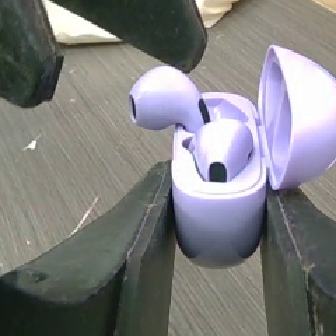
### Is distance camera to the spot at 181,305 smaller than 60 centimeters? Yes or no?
Yes.

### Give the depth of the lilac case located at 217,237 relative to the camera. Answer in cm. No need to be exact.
12 centimeters.

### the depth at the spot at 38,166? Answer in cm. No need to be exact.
47 centimeters.

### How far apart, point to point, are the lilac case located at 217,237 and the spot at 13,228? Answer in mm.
331 millimeters.

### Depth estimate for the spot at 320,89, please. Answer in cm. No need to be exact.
11 centimeters.

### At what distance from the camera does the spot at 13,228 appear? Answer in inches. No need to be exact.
17 inches.

